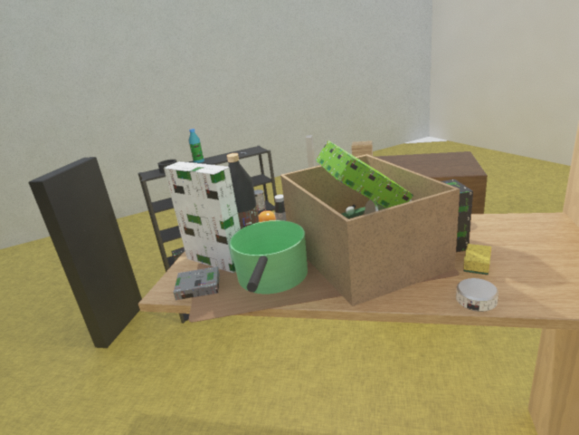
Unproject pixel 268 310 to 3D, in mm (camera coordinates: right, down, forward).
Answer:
(-52, 226, 970)

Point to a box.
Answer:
(362, 177)

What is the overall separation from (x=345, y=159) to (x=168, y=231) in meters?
1.55

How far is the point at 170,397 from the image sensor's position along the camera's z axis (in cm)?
185.8

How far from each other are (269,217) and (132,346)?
138.2cm

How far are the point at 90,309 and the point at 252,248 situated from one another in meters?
1.40

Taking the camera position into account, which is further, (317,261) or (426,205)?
(317,261)

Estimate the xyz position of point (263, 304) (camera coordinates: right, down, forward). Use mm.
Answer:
(-64, 213, 981)

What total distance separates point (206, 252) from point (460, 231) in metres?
0.71

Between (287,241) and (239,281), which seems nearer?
(239,281)

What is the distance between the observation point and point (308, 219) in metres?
1.06

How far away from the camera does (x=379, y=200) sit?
1.00m

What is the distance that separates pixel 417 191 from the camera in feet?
3.51

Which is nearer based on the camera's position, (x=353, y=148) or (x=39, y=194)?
(x=39, y=194)

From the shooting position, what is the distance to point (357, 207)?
1324 mm

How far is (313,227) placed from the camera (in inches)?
40.87

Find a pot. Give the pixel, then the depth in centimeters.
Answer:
[278,265], 98.4 centimeters

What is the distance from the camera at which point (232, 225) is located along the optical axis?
1097 mm

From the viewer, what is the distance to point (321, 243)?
101.3 centimetres
